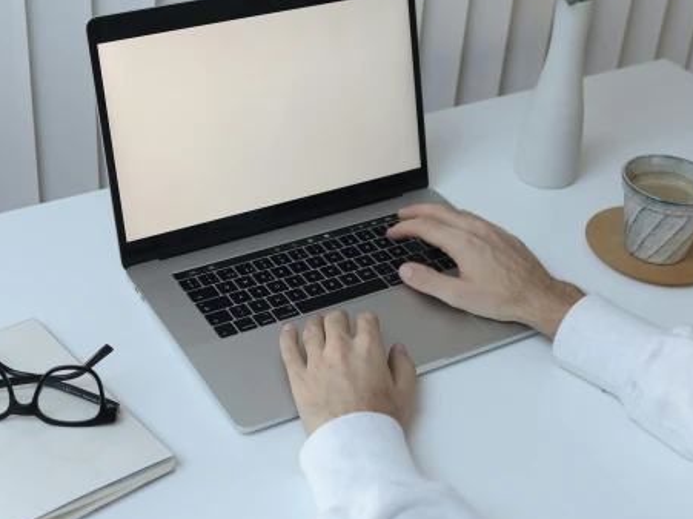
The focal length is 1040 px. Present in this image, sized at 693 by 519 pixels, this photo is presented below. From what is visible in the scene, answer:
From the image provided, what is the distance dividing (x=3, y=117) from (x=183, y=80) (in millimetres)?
455

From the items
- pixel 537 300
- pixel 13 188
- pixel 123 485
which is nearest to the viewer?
pixel 123 485

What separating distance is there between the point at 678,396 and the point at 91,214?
23.8 inches

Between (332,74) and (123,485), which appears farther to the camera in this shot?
(332,74)

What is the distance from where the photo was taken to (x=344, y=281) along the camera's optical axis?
1022 mm

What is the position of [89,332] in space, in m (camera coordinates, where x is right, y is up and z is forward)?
(-0.23, -0.07, 0.95)

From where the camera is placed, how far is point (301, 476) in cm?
83

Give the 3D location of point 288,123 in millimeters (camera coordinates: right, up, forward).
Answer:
(-60, 140, 1070)

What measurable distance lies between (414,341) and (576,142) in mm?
380

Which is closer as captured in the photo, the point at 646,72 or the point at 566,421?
the point at 566,421

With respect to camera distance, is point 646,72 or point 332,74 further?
point 646,72

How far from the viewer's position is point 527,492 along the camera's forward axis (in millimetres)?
838

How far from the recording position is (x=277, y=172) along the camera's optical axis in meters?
1.07

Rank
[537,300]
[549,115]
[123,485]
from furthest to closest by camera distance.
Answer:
[549,115], [537,300], [123,485]

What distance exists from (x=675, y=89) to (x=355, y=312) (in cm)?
71

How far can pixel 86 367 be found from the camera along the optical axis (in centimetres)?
85

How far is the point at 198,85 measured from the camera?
1.00 meters

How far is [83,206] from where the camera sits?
3.62 ft

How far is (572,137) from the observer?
120 cm

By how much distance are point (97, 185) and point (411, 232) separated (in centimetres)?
60

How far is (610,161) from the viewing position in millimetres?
1290

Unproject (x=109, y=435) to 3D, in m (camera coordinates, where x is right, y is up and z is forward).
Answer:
(-0.19, -0.14, 0.82)

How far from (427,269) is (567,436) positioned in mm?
211
